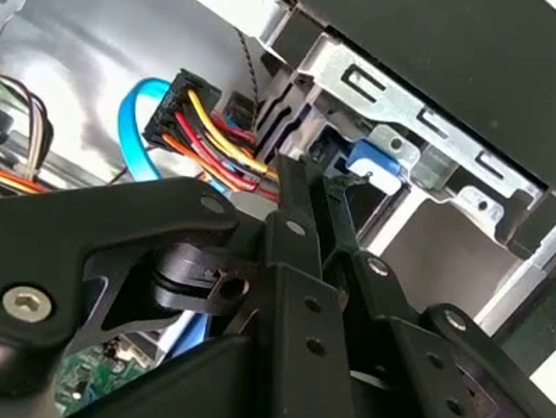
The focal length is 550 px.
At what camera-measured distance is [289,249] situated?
0.363 ft

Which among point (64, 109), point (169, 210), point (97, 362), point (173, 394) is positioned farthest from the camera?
point (97, 362)

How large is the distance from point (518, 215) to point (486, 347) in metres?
0.070

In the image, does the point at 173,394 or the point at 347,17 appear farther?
the point at 347,17

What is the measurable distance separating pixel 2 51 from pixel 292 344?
0.281 m

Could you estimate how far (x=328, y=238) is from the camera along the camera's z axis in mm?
138

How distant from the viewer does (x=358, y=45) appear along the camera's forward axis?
14.1 centimetres

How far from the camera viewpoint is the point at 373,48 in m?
0.142

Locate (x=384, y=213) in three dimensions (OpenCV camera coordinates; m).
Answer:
(0.035, 0.001, 0.181)

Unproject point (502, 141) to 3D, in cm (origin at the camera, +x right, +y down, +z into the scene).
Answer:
(6.1, -1.8, 15.4)

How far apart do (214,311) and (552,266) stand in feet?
0.385

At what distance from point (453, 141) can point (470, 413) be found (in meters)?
0.091

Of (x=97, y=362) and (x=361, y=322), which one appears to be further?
(x=97, y=362)

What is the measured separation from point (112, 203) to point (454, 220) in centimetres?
19.4

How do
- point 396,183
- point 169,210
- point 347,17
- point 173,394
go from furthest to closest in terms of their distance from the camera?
point 396,183 > point 347,17 > point 169,210 > point 173,394

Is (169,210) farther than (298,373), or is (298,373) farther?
(169,210)

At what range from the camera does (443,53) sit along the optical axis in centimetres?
14.4

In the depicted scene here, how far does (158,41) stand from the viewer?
0.300 m

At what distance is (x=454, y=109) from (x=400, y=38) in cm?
2.4

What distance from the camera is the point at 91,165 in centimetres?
32.2

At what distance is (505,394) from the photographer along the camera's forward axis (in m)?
0.102

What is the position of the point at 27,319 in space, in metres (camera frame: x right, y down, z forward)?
(-0.031, 0.014, 0.067)

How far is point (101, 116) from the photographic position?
0.311m
